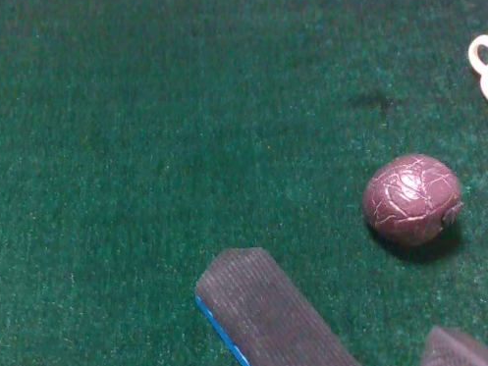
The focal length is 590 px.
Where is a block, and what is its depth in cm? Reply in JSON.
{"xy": [281, 341], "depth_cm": 34.2}
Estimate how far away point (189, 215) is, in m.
0.423
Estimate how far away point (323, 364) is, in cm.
33.8
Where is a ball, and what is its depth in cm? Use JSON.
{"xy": [412, 198], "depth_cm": 37.7}
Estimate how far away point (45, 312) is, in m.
0.379
